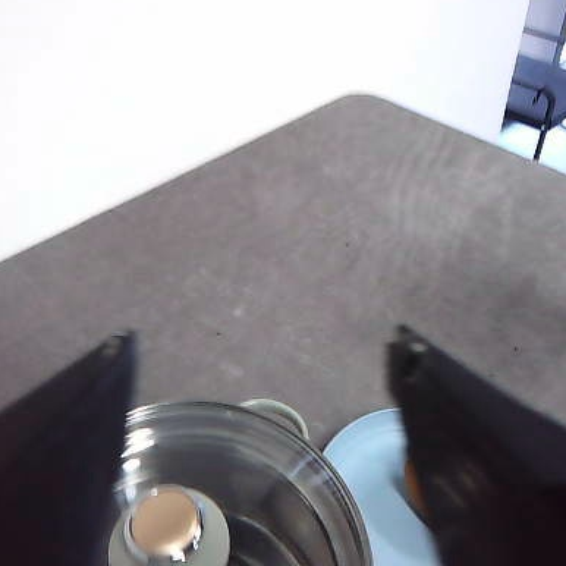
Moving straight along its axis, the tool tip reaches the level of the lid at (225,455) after 0.289 metres.
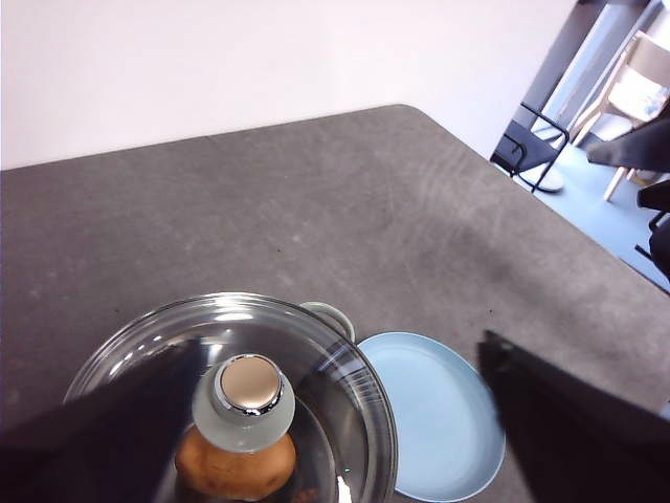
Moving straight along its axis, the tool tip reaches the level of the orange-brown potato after 0.155 metres.
